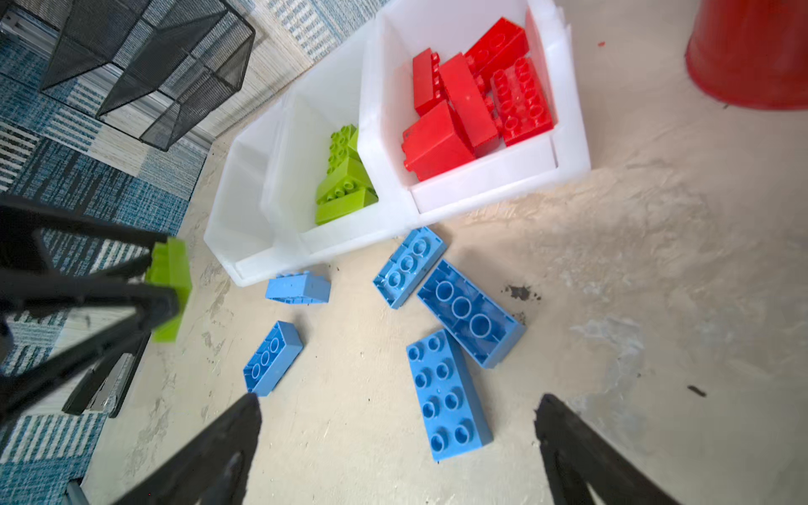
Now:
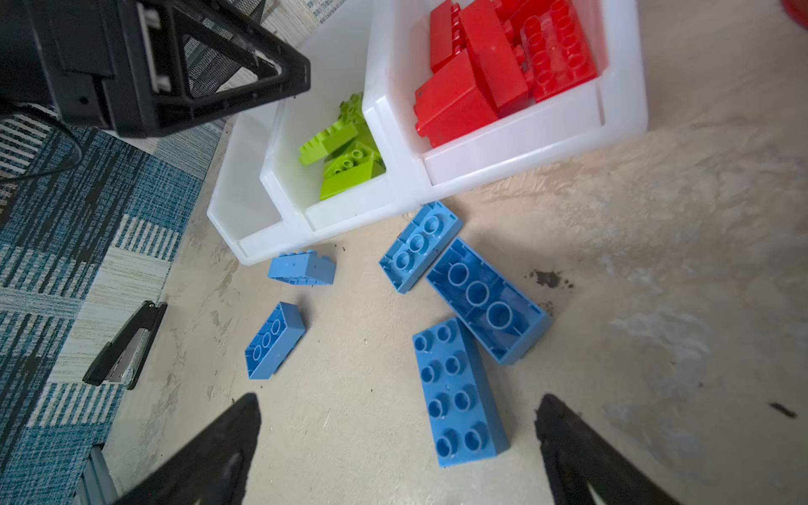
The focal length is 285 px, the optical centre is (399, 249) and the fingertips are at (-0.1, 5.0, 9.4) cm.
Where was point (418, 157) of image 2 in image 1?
[407, 189]
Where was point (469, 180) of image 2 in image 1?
[451, 209]
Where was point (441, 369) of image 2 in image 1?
[433, 375]
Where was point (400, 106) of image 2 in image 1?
[390, 143]
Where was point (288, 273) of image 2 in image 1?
[285, 293]
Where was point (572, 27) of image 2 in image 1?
[532, 82]
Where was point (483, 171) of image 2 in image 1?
[462, 202]
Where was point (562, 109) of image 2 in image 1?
[525, 154]
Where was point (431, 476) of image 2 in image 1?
[427, 472]
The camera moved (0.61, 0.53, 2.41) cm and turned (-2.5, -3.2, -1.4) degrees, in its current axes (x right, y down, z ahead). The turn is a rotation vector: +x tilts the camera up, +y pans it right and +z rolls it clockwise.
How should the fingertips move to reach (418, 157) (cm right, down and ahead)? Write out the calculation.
Match in image 1: (407, 189)
Lens distortion: small
With the camera's turn undone = (407, 189) rotated by (2.5, 3.2, 1.4) degrees = (425, 176)
Disparity in y = 176 − 157 = 19 px
Pixels from centre = 176 − 249 = -73 px
Depth = (focal length × move down − pixels from centre × move ahead) / disparity = (285 × 0.53 − (-73) × 2.41) / 19 = (151.05 − (-175.93)) / 19 = 326.98 / 19 = 17.2 cm
Right of the camera ≈ 1.2 cm
Down from the camera ≈ -5.2 cm
From the fingertips = (right, down, depth) − fingertips = (1.2, -5.2, 17.2) − (-0.1, 5.0, 9.4) = (1.3, -10.2, 7.8) cm
Would the fingertips close on that exact spot? no
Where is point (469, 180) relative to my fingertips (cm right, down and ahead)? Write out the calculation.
Match in image 1: (451, 209)
Lens distortion: small
With the camera's turn undone = (451, 209) rotated by (2.5, 3.2, 1.4) degrees = (469, 197)
Disparity in y = 197 − 180 = 17 px
Pixels from centre = 197 − 249 = -52 px
Depth = (focal length × move down − pixels from centre × move ahead) / disparity = (285 × 0.53 − (-52) × 2.41) / 17 = (151.05 − (-125.32)) / 17 = 276.37 / 17 = 16.3 cm
Right of the camera ≈ 4.0 cm
Down from the camera ≈ -3.7 cm
From the fingertips = (right, down, depth) − fingertips = (4.0, -3.7, 16.3) − (-0.1, 5.0, 9.4) = (4.1, -8.7, 6.9) cm
Would the fingertips close on that exact spot? no
